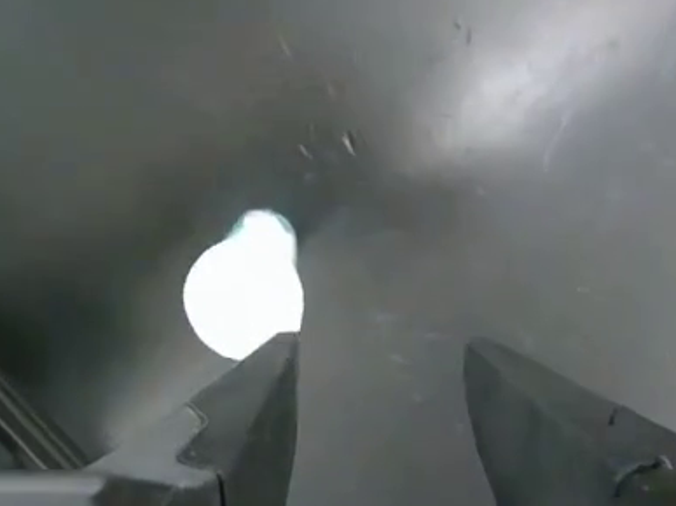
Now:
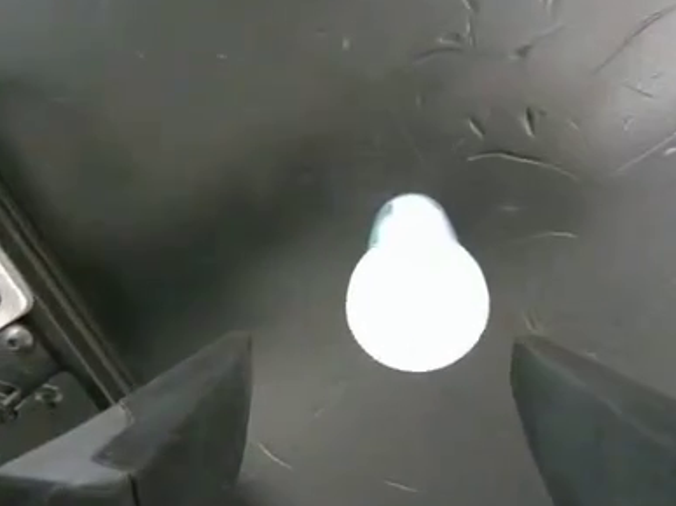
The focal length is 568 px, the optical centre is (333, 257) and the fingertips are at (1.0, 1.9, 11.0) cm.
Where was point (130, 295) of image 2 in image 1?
[16, 327]
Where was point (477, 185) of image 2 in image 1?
[316, 199]
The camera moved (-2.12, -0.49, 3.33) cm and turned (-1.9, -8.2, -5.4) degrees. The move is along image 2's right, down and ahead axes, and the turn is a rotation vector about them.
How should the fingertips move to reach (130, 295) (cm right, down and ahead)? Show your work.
Match in image 1: (16, 327)
Lens distortion: small, but there's too little parallax to triangulate reliably
Depth by eye ≈ 22.2 cm
Right of the camera = (x - centre x) × depth / focal length = (130 - 333) × 22.2 / 568 = -7.9 cm
Down from the camera = (y - centre y) × depth / focal length = (295 - 257) × 22.2 / 568 = 1.5 cm
Offset = (right, down, depth) - fingertips = (-7.9, 1.5, 22.2) - (1.0, 1.9, 11.0) = (-8.9, -0.4, 11.2) cm
Would the fingertips close on that exact spot? no
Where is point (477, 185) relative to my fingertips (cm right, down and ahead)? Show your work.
Match in image 1: (316, 199)
Lens distortion: small
With the camera's turn undone = (316, 199) rotated by (1.9, 8.2, 5.4) degrees = (404, 182)
Disparity in x = 404 - 477 = -73 px
Pixels from centre = 404 - 333 = 71 px
Depth = (focal length × move right - pixels from centre × move ahead) / disparity = (568 × (-2.12) - 71 × 3.33) / (-73) = (-1204.16 - 236.43) / (-73) = -1440.59 / (-73) = 19.7 cm
Right of the camera = (x - centre x) × depth / focal length = (477 - 333) × 19.7 / 568 = 5.0 cm
Down from the camera = (y - centre y) × depth / focal length = (185 - 257) × 19.7 / 568 = -2.5 cm
Offset = (right, down, depth) - fingertips = (5.0, -2.5, 19.7) - (1.0, 1.9, 11.0) = (4.0, -4.4, 8.7) cm
Would the fingertips close on that exact spot? no
